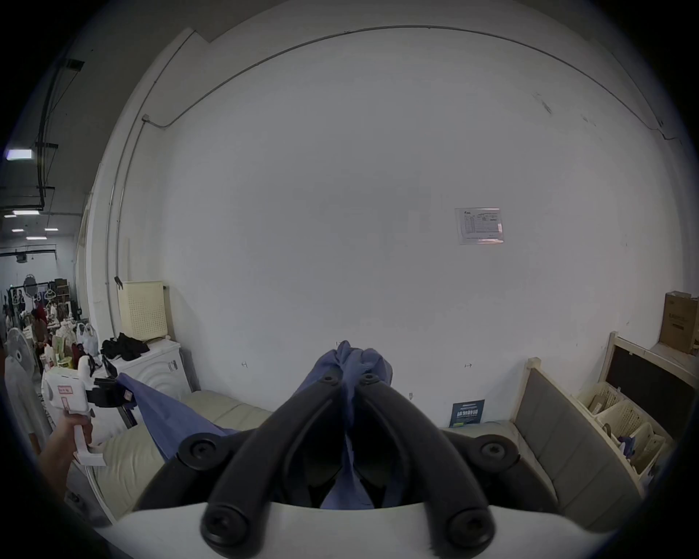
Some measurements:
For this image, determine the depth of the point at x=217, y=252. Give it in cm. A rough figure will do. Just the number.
111

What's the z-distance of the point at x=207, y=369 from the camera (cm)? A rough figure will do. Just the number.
121

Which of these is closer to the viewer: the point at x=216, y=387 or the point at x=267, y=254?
point at x=267, y=254

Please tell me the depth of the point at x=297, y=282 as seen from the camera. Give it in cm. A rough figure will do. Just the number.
98

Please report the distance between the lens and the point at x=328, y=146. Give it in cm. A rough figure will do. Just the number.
91

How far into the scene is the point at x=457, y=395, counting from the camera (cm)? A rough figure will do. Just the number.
82

